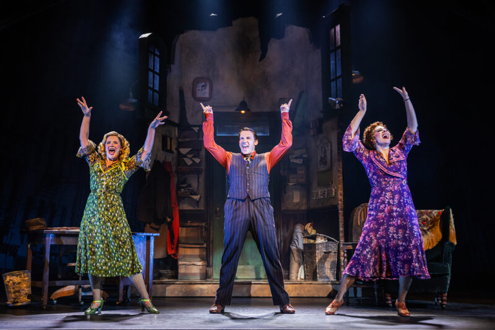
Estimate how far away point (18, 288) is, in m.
4.65
